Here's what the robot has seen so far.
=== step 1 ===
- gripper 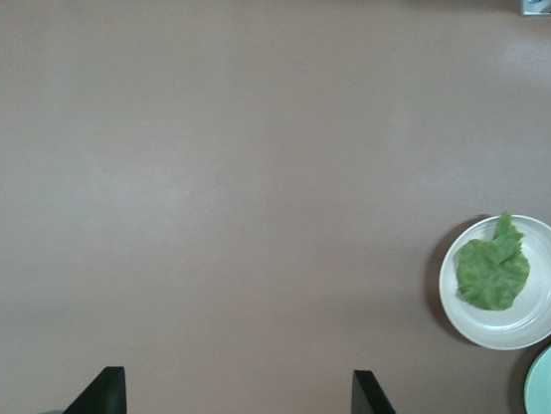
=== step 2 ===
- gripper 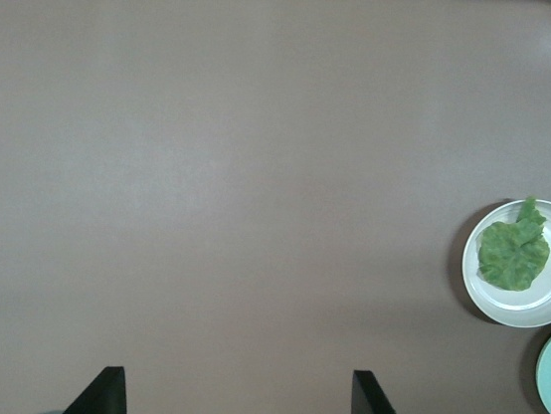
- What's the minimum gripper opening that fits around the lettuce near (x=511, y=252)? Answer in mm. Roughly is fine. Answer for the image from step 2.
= 110
